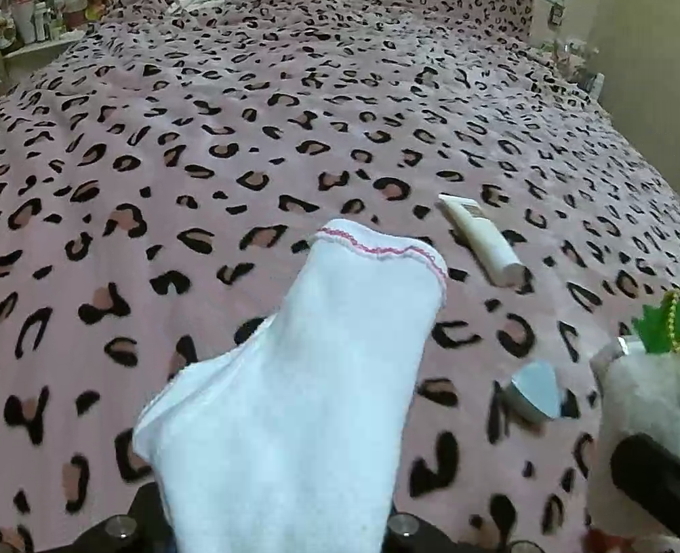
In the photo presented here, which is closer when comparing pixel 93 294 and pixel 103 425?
pixel 103 425

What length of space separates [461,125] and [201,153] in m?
0.354

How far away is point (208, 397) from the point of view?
84 mm

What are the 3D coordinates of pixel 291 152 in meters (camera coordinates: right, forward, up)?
(-0.046, 0.410, 0.127)

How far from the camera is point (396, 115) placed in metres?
0.510

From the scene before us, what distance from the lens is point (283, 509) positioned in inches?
2.61

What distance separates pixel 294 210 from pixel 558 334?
239mm

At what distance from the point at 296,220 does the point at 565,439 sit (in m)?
0.262

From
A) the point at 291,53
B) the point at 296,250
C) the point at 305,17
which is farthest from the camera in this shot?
the point at 305,17

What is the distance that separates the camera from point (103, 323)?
24.1cm

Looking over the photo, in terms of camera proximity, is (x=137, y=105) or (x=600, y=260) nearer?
(x=600, y=260)

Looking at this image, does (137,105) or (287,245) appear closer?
(287,245)

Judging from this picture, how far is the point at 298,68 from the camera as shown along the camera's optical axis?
619 millimetres

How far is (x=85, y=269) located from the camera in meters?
0.267

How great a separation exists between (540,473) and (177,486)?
24.2 centimetres

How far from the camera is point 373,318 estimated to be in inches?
3.82

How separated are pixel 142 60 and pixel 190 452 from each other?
0.735m

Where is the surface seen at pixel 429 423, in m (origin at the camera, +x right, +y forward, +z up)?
(0.056, 0.236, -0.085)

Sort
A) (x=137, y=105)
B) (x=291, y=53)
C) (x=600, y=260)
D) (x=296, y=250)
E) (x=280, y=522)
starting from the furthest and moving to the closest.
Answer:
(x=291, y=53) > (x=137, y=105) > (x=600, y=260) > (x=296, y=250) > (x=280, y=522)

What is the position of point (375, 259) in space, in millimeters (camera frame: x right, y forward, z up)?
(9, 112, 5)

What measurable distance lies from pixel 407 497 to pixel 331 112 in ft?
1.421

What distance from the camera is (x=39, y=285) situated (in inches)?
9.79

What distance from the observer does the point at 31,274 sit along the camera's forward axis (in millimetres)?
253
